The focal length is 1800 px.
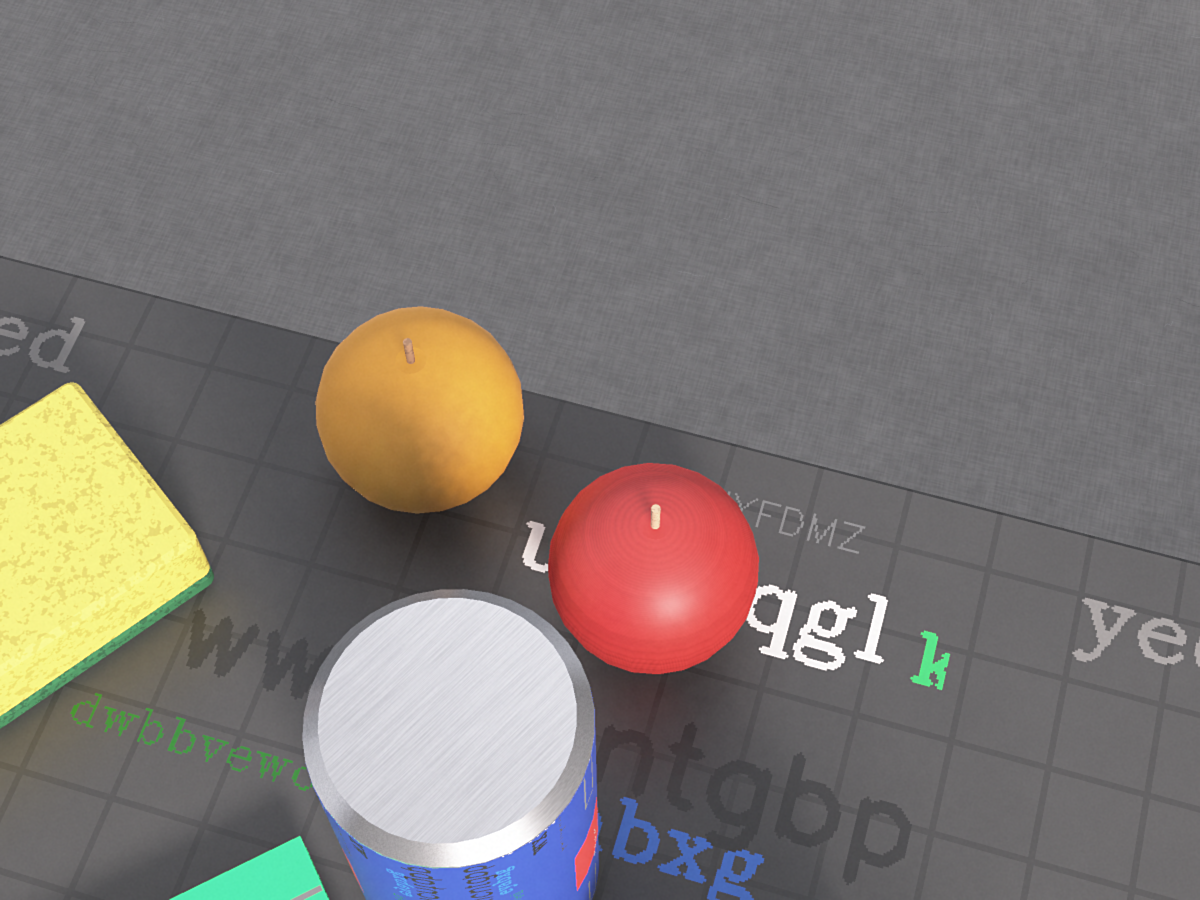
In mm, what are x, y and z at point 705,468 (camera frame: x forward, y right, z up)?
(571, 33, -6)

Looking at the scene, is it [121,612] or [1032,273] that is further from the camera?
[1032,273]

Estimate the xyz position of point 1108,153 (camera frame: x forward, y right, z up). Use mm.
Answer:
(1596, 450, 262)

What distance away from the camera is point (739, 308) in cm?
152.1

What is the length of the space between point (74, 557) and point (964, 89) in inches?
49.57

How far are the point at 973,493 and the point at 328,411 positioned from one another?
98.2cm

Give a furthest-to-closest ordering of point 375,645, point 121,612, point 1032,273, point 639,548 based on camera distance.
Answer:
point 1032,273, point 121,612, point 639,548, point 375,645

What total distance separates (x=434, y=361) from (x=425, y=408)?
1.5 cm

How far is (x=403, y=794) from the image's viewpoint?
39.5cm

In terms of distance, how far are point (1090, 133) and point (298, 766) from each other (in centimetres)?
125.9

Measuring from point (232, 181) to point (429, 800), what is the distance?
1267 millimetres

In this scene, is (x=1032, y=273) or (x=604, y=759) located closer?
(x=604, y=759)

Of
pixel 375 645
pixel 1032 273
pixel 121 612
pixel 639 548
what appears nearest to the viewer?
pixel 375 645

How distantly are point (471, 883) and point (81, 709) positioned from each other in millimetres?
181

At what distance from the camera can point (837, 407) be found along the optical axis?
4.839 ft

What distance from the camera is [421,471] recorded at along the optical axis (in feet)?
1.719

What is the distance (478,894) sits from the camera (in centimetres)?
41.4

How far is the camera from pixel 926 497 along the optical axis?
1.857ft

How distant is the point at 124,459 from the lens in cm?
54.0

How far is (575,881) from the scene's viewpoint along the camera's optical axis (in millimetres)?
456

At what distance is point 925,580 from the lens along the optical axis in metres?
0.552

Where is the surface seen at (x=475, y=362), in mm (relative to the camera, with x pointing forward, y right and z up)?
(528, -36, 26)
